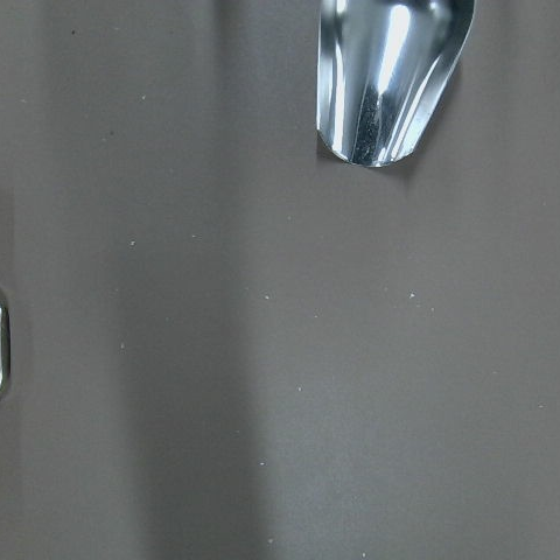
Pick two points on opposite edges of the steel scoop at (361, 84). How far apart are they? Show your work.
True size ≈ 8.8 cm
Edges: (315, 84), (448, 84)
Size in pixels = 448 - 315 = 133 px
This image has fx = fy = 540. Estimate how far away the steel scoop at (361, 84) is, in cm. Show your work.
Depth = focal length · true size / size in pixels = 540 · 8.8 / 133 = 35.7 cm
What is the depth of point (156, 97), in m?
0.380
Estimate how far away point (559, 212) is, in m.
0.381
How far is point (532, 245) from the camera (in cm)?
38.2
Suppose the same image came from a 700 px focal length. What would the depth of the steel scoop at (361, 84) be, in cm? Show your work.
Depth = focal length · true size / size in pixels = 700 · 8.8 / 133 = 46.3 cm
